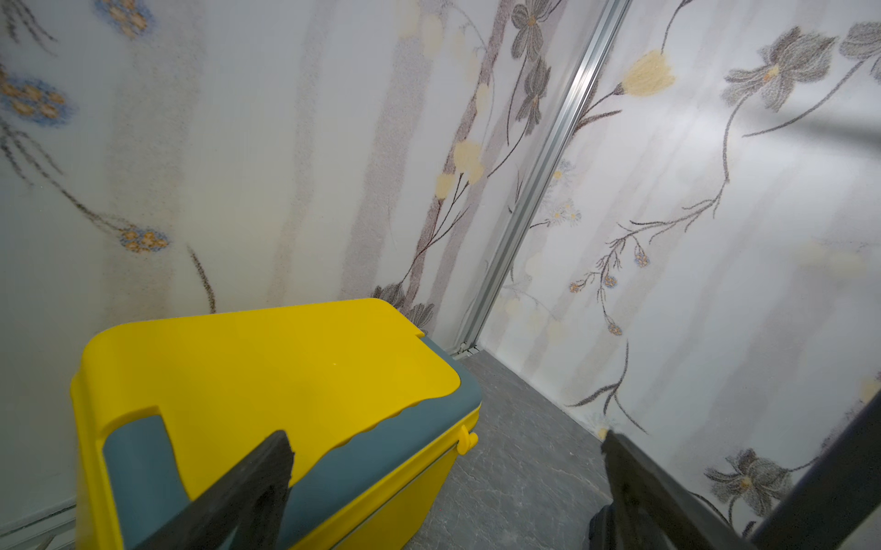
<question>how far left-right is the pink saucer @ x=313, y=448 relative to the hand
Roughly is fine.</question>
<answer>no pink saucer visible</answer>
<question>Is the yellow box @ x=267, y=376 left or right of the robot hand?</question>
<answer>left</answer>
